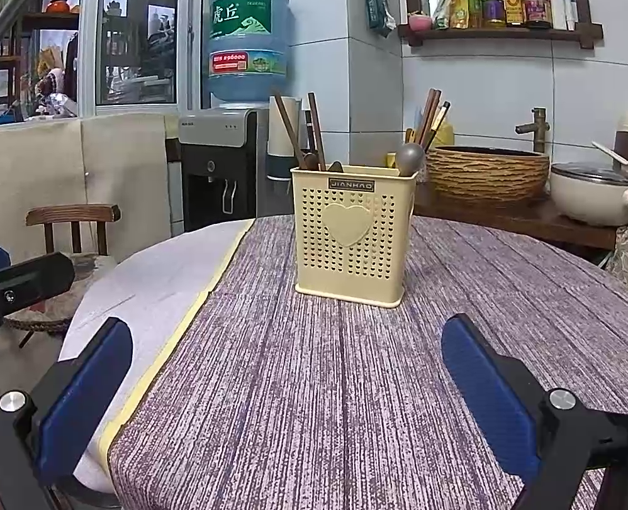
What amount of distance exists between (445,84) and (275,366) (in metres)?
1.292

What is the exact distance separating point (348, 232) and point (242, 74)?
81.0 cm

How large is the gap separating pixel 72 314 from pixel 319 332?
50.5 cm

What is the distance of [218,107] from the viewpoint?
1134mm

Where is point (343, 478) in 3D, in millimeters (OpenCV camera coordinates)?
(21, 145, 219)

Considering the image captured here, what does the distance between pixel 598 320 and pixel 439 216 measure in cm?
61.6

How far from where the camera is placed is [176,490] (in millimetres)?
199

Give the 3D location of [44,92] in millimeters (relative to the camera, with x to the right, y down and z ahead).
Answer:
(-846, -491, 918)

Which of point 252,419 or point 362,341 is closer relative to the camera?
point 252,419

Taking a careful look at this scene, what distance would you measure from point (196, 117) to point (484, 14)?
40.47 inches

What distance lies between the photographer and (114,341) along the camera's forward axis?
0.319 feet

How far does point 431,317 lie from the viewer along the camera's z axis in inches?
16.78

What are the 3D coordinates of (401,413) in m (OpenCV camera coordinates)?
(0.069, 0.124, 0.279)

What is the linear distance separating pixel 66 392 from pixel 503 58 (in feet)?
4.772

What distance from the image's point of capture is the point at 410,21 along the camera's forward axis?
46.28 inches

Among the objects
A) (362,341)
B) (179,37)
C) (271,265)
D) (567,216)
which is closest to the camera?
(362,341)

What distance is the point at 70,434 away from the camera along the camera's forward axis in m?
0.069

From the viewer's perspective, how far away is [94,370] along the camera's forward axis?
8.5 cm

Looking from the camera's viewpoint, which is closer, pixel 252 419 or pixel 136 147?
pixel 252 419

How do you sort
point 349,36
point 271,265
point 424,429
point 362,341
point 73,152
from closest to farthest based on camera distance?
point 424,429
point 362,341
point 271,265
point 73,152
point 349,36

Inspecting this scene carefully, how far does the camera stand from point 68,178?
0.915m

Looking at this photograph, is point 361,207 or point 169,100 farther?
point 169,100

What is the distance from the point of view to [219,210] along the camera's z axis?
1182 mm
